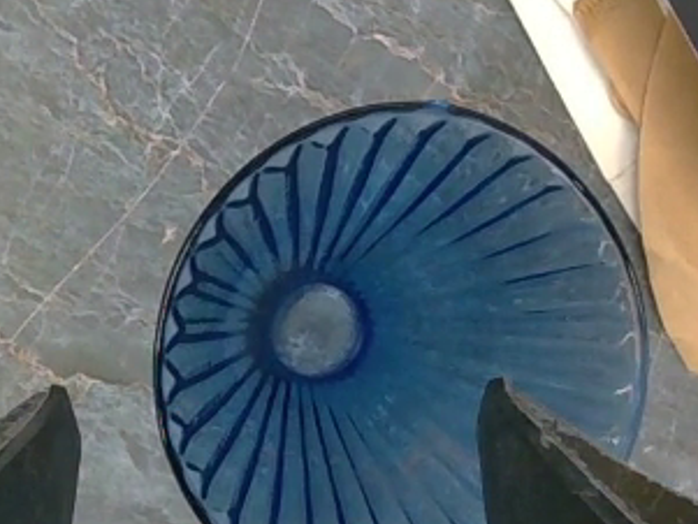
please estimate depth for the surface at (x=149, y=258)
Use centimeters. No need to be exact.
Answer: 25 cm
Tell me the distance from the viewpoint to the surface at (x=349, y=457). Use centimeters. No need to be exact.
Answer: 23 cm
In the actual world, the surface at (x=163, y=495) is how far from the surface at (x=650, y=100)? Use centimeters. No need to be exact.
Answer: 16 cm
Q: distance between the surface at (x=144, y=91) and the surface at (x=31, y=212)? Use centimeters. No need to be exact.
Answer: 4 cm
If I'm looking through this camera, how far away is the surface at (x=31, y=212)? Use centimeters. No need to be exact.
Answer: 24 cm
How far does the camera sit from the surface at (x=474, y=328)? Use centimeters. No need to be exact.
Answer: 23 cm
